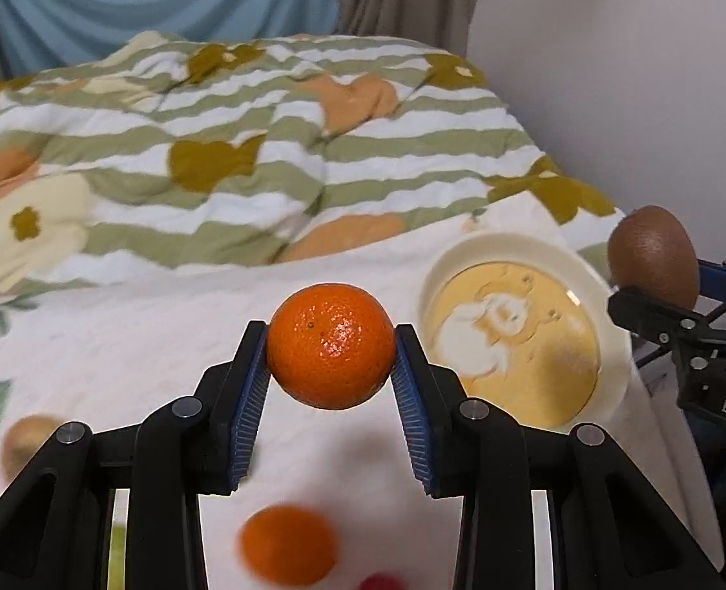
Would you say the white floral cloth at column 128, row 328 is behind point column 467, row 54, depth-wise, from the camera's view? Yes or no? No
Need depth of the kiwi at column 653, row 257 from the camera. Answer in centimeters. 14.6 cm
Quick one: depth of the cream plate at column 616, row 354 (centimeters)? 29.4 cm
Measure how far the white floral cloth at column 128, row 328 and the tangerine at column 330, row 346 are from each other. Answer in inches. 10.4 in
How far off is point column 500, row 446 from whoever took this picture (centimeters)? 7.2 cm
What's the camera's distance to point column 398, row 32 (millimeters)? 1201 mm
